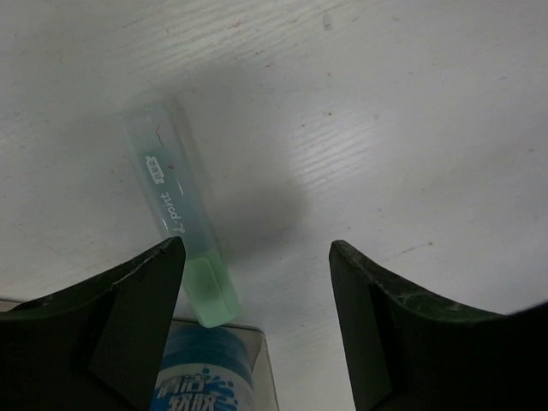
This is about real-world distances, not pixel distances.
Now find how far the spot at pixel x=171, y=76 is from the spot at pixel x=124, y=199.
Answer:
approx. 63 mm
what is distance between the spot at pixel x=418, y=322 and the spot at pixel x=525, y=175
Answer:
approx. 176 mm
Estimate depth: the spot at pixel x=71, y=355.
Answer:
approx. 68 mm
